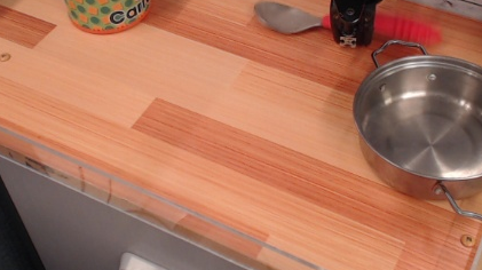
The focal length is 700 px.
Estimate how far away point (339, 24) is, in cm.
46.0
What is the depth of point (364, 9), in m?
0.447
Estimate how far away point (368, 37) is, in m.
0.468
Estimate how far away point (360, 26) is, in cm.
45.8
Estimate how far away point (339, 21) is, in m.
0.457
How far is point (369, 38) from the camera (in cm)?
47.2
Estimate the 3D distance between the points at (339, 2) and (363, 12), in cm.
2.2
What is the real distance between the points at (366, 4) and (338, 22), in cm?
2.2
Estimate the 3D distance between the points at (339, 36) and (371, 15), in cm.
4.3
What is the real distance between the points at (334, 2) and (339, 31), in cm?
3.3
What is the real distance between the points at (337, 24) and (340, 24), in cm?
0.2
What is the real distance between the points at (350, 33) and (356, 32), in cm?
0.4
